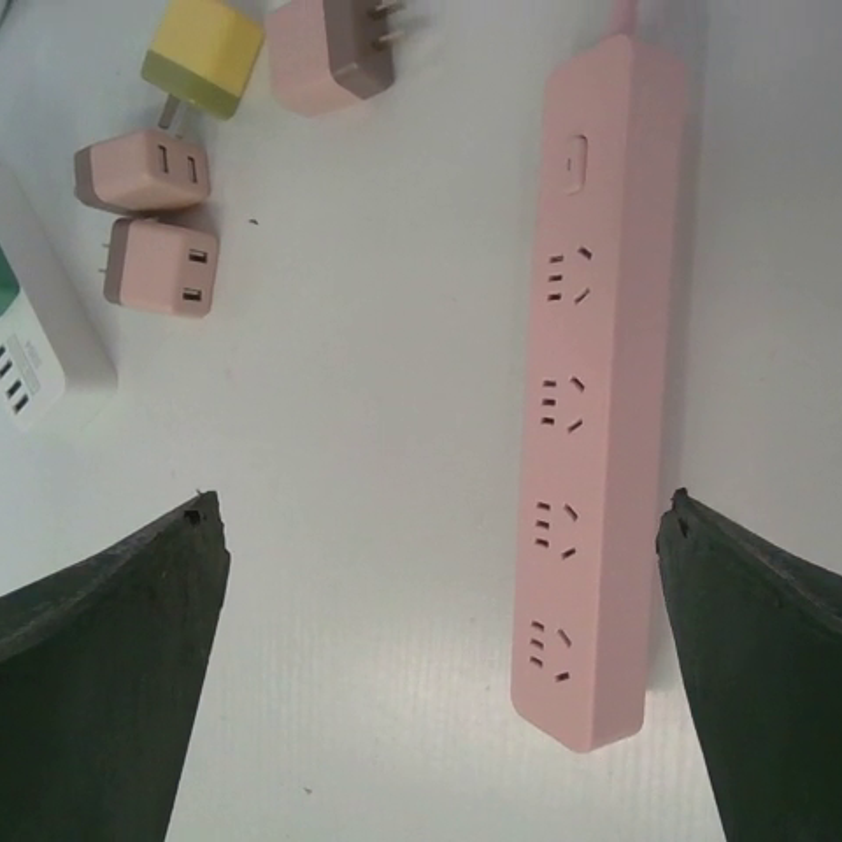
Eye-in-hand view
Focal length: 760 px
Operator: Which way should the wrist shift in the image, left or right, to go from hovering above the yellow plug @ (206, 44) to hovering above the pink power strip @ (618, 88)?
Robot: right
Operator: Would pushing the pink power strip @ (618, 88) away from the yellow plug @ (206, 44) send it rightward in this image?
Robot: yes
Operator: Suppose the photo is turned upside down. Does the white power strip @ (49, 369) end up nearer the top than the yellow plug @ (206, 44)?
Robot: yes
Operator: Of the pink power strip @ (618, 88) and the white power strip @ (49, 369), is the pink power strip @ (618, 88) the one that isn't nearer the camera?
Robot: no
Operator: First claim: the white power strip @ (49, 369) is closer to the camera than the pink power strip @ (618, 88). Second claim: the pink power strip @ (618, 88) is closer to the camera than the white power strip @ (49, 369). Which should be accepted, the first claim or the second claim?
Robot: the second claim
